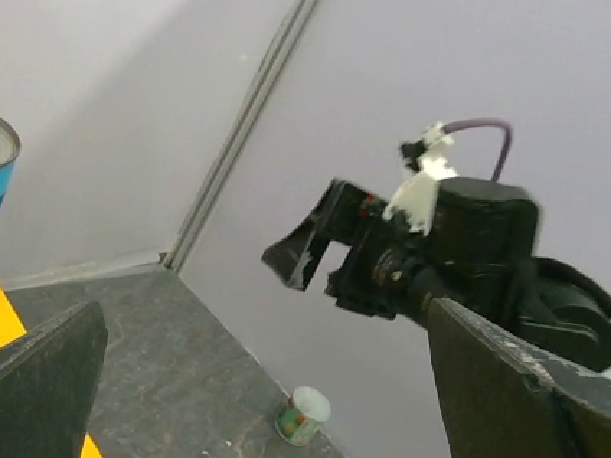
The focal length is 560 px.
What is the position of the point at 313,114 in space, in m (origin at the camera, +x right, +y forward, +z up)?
(0.012, 0.983, 0.198)

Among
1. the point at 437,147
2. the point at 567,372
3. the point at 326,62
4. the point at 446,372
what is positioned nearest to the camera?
the point at 567,372

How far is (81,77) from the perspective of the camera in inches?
28.79

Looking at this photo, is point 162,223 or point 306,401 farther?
point 162,223

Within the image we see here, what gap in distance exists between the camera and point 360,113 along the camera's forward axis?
0.935 m

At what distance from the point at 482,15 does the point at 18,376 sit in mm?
854

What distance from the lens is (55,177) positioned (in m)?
0.802

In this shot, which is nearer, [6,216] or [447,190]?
[447,190]

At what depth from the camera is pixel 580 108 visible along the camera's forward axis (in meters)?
0.763

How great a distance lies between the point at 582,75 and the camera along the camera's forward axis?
0.759 meters

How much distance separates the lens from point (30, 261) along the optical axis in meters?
0.867

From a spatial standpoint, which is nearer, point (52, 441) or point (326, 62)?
point (52, 441)

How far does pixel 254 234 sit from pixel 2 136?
30.30 inches

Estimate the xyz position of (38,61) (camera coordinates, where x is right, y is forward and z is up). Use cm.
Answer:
(-32.8, 67.1, 20.6)

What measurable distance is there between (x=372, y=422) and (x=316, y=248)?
0.585 m

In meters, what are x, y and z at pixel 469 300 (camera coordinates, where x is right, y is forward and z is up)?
(0.112, 0.394, -0.049)

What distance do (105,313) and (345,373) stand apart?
42.2cm

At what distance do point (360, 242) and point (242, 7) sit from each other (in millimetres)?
565

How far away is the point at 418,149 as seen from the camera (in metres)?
0.473

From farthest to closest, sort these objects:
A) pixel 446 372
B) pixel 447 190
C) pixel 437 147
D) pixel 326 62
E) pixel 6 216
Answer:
pixel 326 62 > pixel 6 216 > pixel 437 147 > pixel 447 190 > pixel 446 372

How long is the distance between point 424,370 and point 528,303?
550mm

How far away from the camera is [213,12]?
843 mm

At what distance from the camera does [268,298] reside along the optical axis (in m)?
1.061
